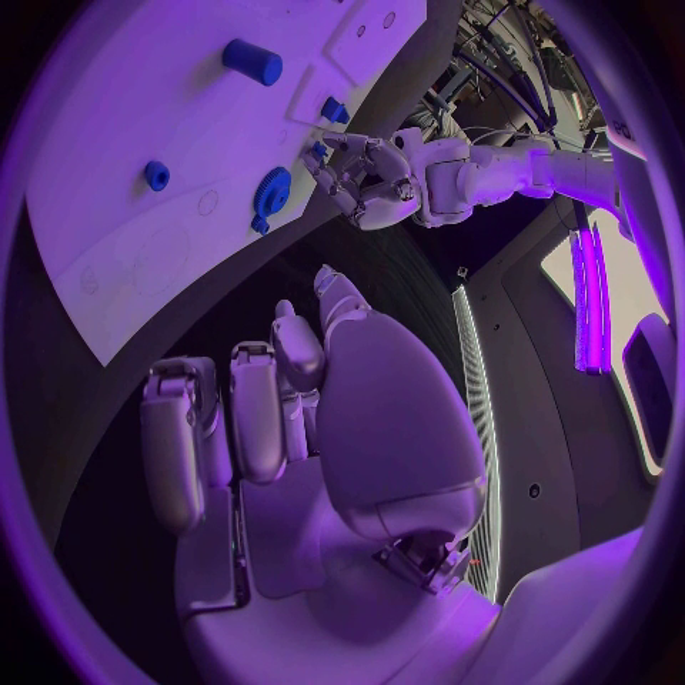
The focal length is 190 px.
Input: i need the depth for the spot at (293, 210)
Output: Around 33.4 cm
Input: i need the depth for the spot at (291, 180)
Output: Around 25.2 cm
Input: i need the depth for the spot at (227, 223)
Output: Around 19.2 cm
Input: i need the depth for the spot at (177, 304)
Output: Around 20.8 cm
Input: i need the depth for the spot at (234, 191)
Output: Around 16.6 cm
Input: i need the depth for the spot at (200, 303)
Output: Around 26.6 cm
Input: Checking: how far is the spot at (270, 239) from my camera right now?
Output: Around 34.9 cm
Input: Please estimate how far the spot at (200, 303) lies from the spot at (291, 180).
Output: Around 21.4 cm
